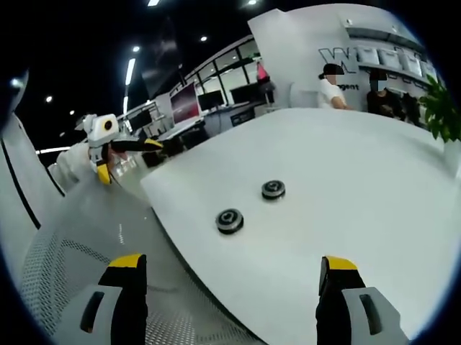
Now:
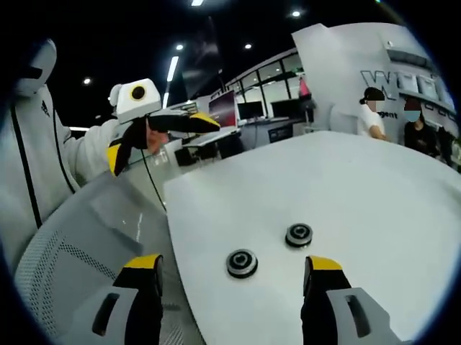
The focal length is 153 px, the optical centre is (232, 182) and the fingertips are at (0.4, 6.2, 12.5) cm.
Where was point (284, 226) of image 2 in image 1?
[259, 185]
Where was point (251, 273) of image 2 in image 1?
[239, 227]
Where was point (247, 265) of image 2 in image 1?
[234, 220]
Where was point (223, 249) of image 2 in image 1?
[209, 211]
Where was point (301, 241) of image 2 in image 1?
[275, 193]
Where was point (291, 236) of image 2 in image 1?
[266, 190]
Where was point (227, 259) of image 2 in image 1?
[216, 218]
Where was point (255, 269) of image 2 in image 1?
[242, 223]
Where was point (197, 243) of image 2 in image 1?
[185, 216]
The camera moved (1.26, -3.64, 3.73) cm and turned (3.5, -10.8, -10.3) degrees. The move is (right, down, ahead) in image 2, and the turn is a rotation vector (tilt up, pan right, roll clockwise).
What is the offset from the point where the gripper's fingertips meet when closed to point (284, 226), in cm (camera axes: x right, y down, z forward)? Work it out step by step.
In image 1: (259, 185)
Lens distortion: too large to triangulate
Depth ≈ 25.2 cm
Right of the camera ≈ 9.3 cm
Down from the camera ≈ 7.8 cm
Offset = (right, down, depth) - fingertips = (9.3, 7.8, 25.2) - (0.4, 6.2, 12.5) = (8.9, 1.6, 12.7) cm
Between the fingers? no
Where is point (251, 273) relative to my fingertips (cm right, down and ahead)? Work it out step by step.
In image 1: (239, 227)
Lens distortion: too large to triangulate
Depth ≈ 17.6 cm
Right of the camera ≈ 2.6 cm
Down from the camera ≈ 12.1 cm
Offset = (right, down, depth) - fingertips = (2.6, 12.1, 17.6) - (0.4, 6.2, 12.5) = (2.2, 5.9, 5.1) cm
Between the fingers? no
